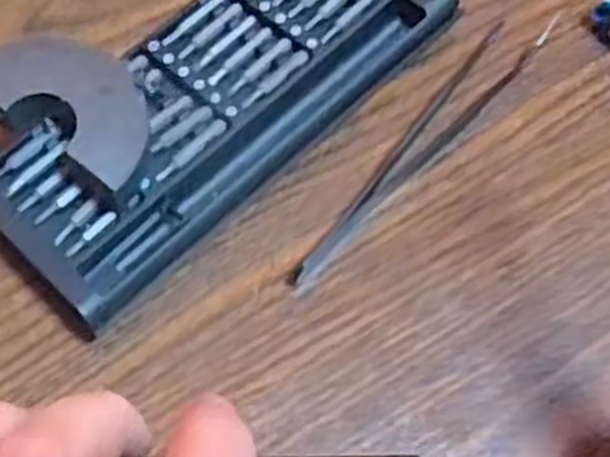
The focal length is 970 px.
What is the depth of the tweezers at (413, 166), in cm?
29.8
